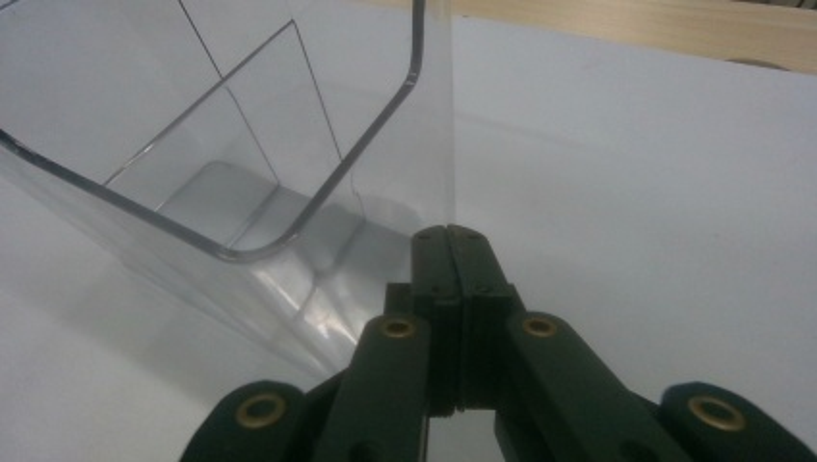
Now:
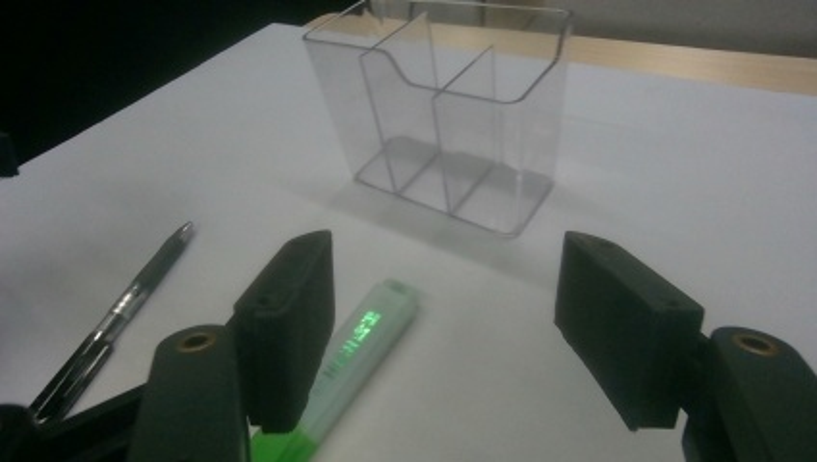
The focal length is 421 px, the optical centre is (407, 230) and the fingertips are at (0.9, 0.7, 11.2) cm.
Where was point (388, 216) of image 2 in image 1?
[165, 342]
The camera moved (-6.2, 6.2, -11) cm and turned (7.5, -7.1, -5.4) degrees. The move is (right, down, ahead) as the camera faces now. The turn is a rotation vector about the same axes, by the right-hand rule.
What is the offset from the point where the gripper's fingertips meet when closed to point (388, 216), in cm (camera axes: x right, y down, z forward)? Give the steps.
In image 1: (165, 342)
Lens distortion: small
Without the rotation = (165, 342) rotated by (-7.5, 7.1, 5.4) degrees = (211, 373)
Parallax in x = 211 - 388 = -177 px
Pixels from centre = 211 - 407 = -196 px
Depth = (focal length * move right - pixels from centre * move ahead) / parallax = (421 * (-6.2) - (-196) * (-11)) / (-177) = (-2610.2 - 2156) / (-177) = -4766.2 / (-177) = 26.9 cm
Right of the camera = (x - centre x) * depth / focal length = (388 - 407) * 26.9 / 421 = -1.2 cm
Down from the camera = (y - centre y) * depth / focal length = (216 - 230) * 26.9 / 421 = -0.9 cm
From the fingertips = (right, down, depth) - fingertips = (-1.2, -0.9, 26.9) - (0.9, 0.7, 11.2) = (-2.1, -1.6, 15.7) cm
Would closing now pinch that exact spot? no
